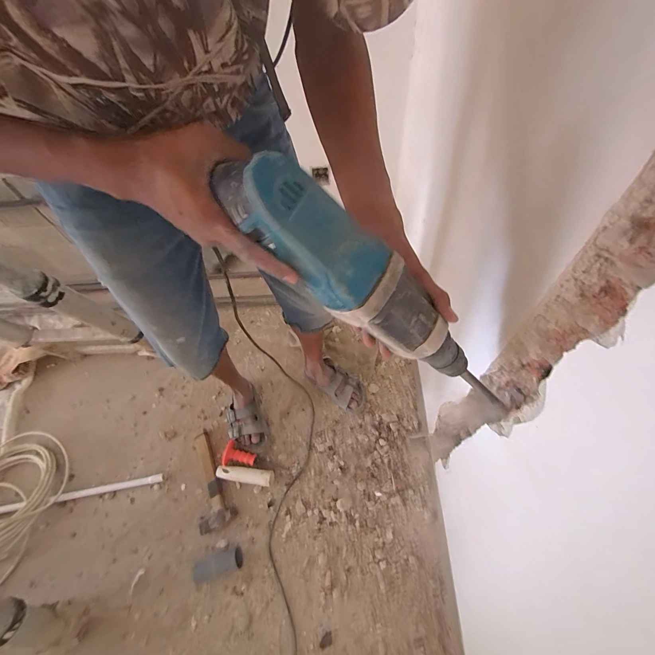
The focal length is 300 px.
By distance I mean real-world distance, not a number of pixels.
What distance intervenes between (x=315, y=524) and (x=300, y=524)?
0.144ft

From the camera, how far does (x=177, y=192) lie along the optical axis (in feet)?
0.80

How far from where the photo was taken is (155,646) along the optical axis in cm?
74.6

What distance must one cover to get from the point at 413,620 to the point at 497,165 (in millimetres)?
986

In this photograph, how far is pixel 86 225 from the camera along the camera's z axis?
42.8 centimetres

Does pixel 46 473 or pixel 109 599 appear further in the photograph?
pixel 46 473

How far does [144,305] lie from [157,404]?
732mm

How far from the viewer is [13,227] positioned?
131.3 centimetres

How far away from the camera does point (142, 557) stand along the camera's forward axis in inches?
33.05

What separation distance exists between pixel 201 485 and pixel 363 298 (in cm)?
96.4

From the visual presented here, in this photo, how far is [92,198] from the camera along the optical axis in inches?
16.11

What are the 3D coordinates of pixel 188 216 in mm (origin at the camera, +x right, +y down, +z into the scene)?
(-114, -91, 247)

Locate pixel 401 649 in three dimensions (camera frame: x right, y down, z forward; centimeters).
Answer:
(17.2, 75.3, 70.7)

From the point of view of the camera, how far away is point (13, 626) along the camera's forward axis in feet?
2.07

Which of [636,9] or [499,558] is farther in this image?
[499,558]

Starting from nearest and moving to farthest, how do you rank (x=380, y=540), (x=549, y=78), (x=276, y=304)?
1. (x=549, y=78)
2. (x=380, y=540)
3. (x=276, y=304)

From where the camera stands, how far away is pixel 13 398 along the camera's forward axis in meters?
1.17

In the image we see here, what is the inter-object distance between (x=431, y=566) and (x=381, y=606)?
156 mm

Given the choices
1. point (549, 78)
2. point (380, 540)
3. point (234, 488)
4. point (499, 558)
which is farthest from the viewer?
point (234, 488)

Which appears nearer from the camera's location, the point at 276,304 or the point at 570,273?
the point at 570,273

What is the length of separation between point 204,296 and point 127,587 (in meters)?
0.83

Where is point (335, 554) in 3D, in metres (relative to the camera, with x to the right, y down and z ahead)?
(0.021, 0.613, 0.816)

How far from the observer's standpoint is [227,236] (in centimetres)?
24.4
